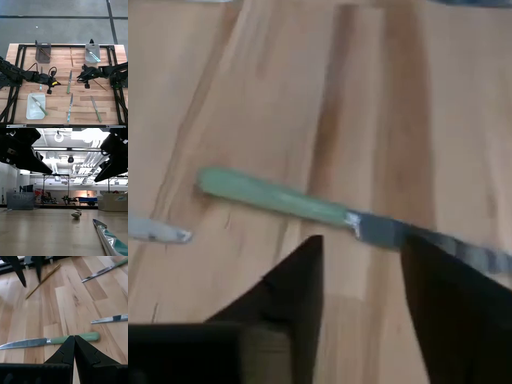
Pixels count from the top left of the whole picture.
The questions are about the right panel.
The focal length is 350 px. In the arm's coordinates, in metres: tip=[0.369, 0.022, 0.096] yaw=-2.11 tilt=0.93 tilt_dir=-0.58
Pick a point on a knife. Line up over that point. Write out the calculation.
Knife: at (350, 222)
Where the gripper would land: (338, 322)
Error right in the picture ≈ 0.008 m
Error up in the picture ≈ 0.059 m
Picture right, in the arm's axes = (cos(yaw), sin(yaw)) = (cos(-2.11), sin(-2.11)) = (-0.513, -0.858)
Picture up, in the arm's axes = (-sin(yaw), cos(yaw)) = (0.858, -0.513)
Move = error right · picture right + error up · picture up = 0.008 · (-0.513, -0.858) + 0.059 · (0.858, -0.513) = (0.047, -0.037) m
Target = tip + move = (0.369, 0.022) + (0.047, -0.037) = (0.416, -0.015) m
Length of the move = √(0.047² + (-0.037)²) = 0.060 m
Lined up already (within 0.02 m)? 0.060 ≥ 0.02, so no
